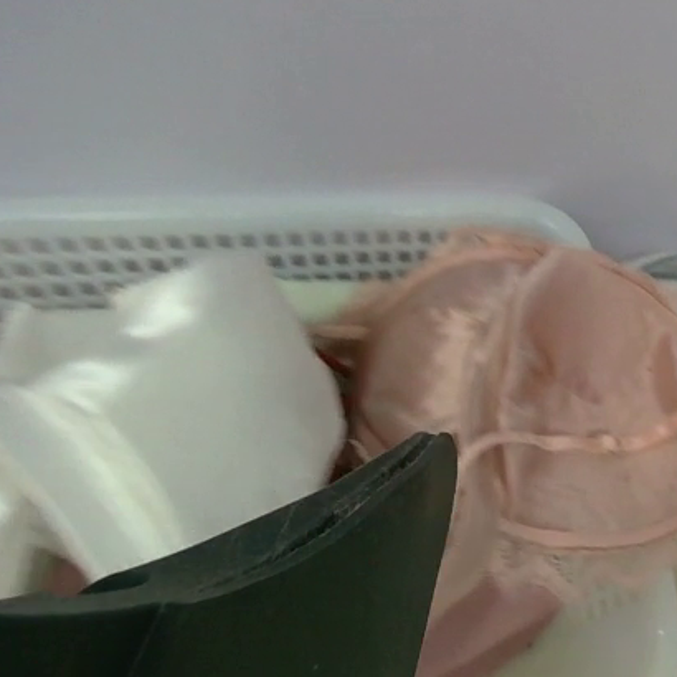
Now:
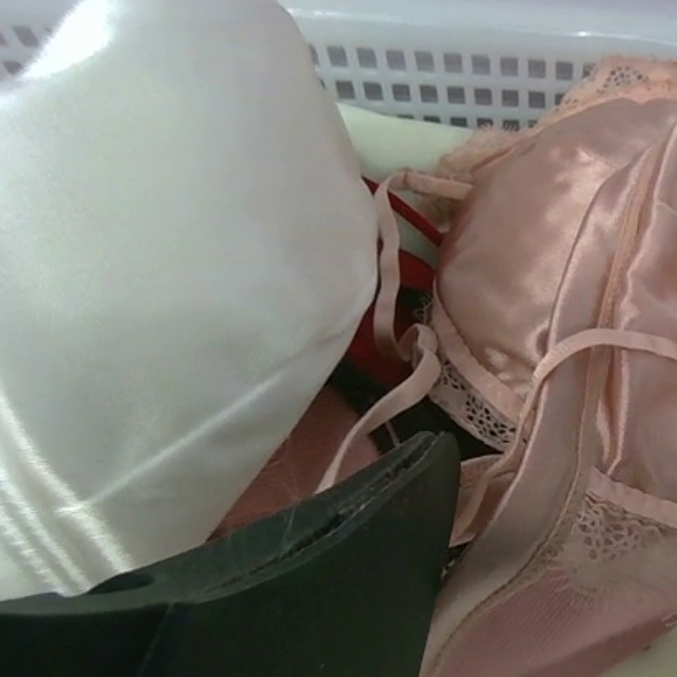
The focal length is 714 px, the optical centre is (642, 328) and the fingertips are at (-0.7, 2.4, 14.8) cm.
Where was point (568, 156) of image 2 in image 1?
[444, 314]
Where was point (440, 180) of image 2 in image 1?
[341, 328]
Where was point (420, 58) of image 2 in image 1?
[312, 237]
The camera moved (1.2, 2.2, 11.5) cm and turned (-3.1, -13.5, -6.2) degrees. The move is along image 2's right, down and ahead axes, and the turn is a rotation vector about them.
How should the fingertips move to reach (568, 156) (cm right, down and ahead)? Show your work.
Same point in image 1: (444, 314)
Lens distortion: small
With the camera's turn undone = (444, 314) rotated by (3.1, 13.5, 6.2) degrees = (621, 265)
Disparity in y = 265 - 156 = 109 px
Pixels from centre = 265 - 328 = -63 px
Depth = (focal length × move down - pixels from centre × move ahead) / disparity = (714 × 2.2 - (-63) × 11.5) / 109 = (1570.8 - (-724.5)) / 109 = 2295.3 / 109 = 21.1 cm
Right of the camera = (x - centre x) × depth / focal length = (568 - 642) × 21.1 / 714 = -2.2 cm
Down from the camera = (y - centre y) × depth / focal length = (156 - 328) × 21.1 / 714 = -5.1 cm
Offset = (right, down, depth) - fingertips = (-2.2, -5.1, 21.1) - (-0.7, 2.4, 14.8) = (-1.5, -7.5, 6.3) cm
Is that point where the fingertips would close? no
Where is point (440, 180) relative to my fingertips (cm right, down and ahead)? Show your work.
Same point in image 1: (341, 328)
Lens distortion: small
With the camera's turn undone = (341, 328) rotated by (3.1, 13.5, 6.2) degrees = (527, 269)
Disparity in y = 269 - 180 = 89 px
Pixels from centre = 269 - 328 = -59 px
Depth = (focal length × move down - pixels from centre × move ahead) / disparity = (714 × 2.2 - (-59) × 11.5) / 89 = (1570.8 - (-678.5)) / 89 = 2249.3 / 89 = 25.3 cm
Right of the camera = (x - centre x) × depth / focal length = (440 - 642) × 25.3 / 714 = -7.2 cm
Down from the camera = (y - centre y) × depth / focal length = (180 - 328) × 25.3 / 714 = -5.2 cm
Offset = (right, down, depth) - fingertips = (-7.2, -5.2, 25.3) - (-0.7, 2.4, 14.8) = (-6.5, -7.6, 10.5) cm
Is that point where the fingertips would close? no
